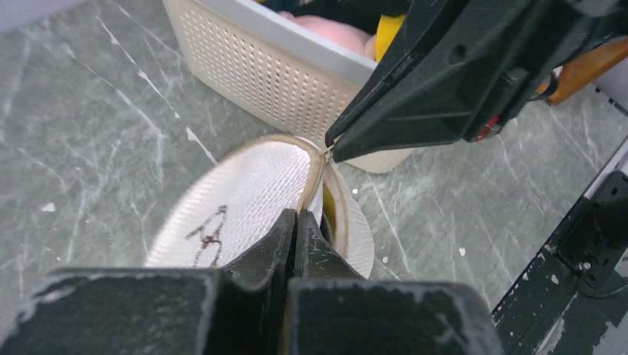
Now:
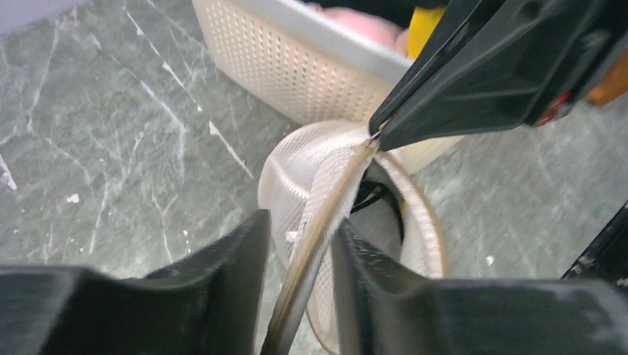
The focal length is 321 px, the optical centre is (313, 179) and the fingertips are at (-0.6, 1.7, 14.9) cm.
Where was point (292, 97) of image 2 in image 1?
[267, 101]
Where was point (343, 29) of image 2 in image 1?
[314, 36]
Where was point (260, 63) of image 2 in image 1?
[235, 69]
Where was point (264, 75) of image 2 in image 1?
[239, 81]
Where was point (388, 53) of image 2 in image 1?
[357, 58]
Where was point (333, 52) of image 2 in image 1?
[305, 58]
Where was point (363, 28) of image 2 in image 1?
[333, 35]
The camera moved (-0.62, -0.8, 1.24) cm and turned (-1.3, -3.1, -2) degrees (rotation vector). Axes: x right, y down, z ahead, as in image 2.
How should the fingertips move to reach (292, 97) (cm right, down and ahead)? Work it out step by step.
Same point in image 1: (267, 101)
Lens distortion: small
Without the rotation = (267, 101) rotated by (1.3, 3.1, 2) degrees = (287, 92)
Parallax in x = 287 - 292 = -5 px, too small to triangulate
Estimated depth ~ 37.1 cm
Right of the camera = (x - centre x) * depth / focal length = (292 - 313) * 37.1 / 321 = -2.4 cm
Down from the camera = (y - centre y) * depth / focal length = (97 - 179) * 37.1 / 321 = -9.5 cm
Offset = (right, down, depth) - fingertips = (-2.4, -9.5, 37.1) - (-0.6, 1.7, 14.9) = (-1.8, -11.2, 22.2) cm
Between the fingers? no
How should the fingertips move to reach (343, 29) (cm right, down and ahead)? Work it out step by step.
Same point in image 1: (314, 36)
Lens distortion: small
Without the rotation = (314, 36) rotated by (1.3, 3.1, 2) degrees = (337, 27)
Parallax in x = 337 - 343 = -6 px, too small to triangulate
Estimated depth ~ 24.3 cm
Right of the camera = (x - centre x) * depth / focal length = (343 - 313) * 24.3 / 321 = 2.3 cm
Down from the camera = (y - centre y) * depth / focal length = (29 - 179) * 24.3 / 321 = -11.4 cm
Offset = (right, down, depth) - fingertips = (2.3, -11.4, 24.3) - (-0.6, 1.7, 14.9) = (2.9, -13.1, 9.4) cm
Between the fingers? no
